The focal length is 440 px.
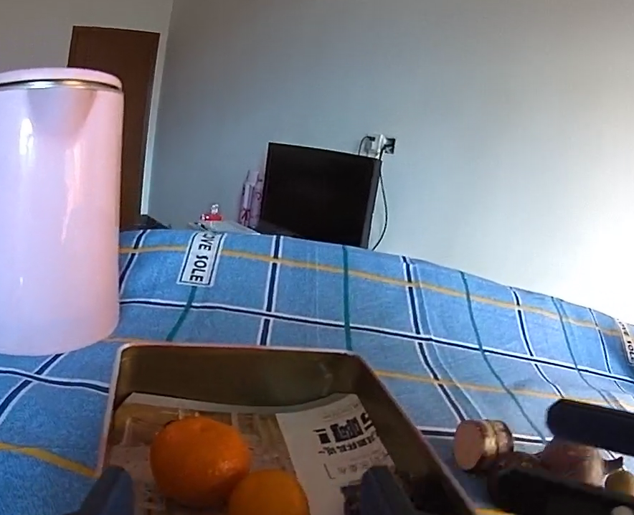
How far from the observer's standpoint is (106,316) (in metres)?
0.33

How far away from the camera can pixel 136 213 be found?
4.33 metres

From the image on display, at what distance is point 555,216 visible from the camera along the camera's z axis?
1.30 metres

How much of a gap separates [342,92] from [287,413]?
2047 mm

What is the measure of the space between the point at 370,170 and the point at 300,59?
3.433 feet

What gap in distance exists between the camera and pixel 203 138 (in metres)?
3.30

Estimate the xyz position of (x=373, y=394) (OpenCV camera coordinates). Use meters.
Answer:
(0.034, 0.079, 0.249)

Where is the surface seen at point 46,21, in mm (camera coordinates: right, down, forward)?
(-2308, -2412, 3119)

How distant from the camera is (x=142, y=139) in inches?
163.72

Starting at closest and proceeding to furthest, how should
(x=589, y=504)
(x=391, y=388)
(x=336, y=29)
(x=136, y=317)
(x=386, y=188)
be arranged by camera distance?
(x=589, y=504) → (x=391, y=388) → (x=136, y=317) → (x=386, y=188) → (x=336, y=29)

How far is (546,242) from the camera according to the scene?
52.45 inches

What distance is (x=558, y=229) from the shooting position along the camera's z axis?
130.0cm

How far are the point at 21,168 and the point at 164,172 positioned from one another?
4.00 metres

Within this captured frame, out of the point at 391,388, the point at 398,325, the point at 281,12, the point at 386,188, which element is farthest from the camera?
the point at 281,12

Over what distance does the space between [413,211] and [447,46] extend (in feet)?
2.36

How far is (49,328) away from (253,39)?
113.52 inches

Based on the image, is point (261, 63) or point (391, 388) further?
point (261, 63)

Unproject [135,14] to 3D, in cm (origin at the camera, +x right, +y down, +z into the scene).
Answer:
(-163.9, -256.7, 368.0)

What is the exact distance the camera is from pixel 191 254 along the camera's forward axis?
45.5cm

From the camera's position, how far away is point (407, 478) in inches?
7.88

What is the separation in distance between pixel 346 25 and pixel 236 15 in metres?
1.27

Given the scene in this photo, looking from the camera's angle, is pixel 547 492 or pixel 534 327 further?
pixel 534 327

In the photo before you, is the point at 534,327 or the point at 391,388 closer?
the point at 391,388
